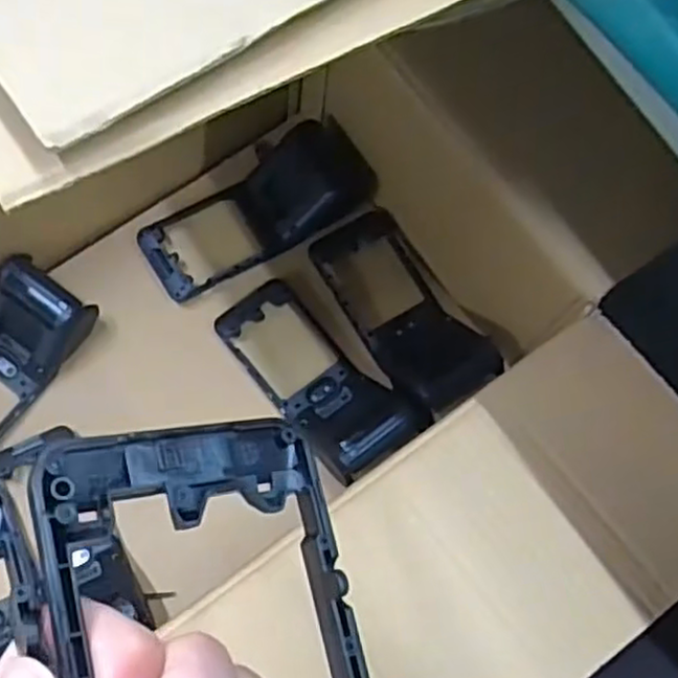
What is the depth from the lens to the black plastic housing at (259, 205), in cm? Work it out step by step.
Opposite edges: (157, 278), (356, 146)
Physical size across the view ~ 19.8 cm
Size in the image = sqrt((356 - 157)**2 + (278 - 146)**2) = 239 px
Focal length ~ 750 px
Distance from the camera = focal length * physical size / size in the image = 750 * 19.8 / 239 = 62.1 cm
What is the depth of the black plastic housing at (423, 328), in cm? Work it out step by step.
Opposite edges: (334, 229), (469, 396)
Physical size across the view ~ 17.2 cm
Size in the image = sqrt((469 - 334)**2 + (396 - 229)**2) = 215 px
Distance from the camera = focal length * physical size / size in the image = 750 * 17.2 / 215 = 60.0 cm
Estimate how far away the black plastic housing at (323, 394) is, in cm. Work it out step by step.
Opposite edges: (253, 290), (391, 455)
Physical size across the view ~ 16.7 cm
Size in the image = sqrt((391 - 253)**2 + (455 - 290)**2) = 215 px
Distance from the camera = focal length * physical size / size in the image = 750 * 16.7 / 215 = 58.3 cm
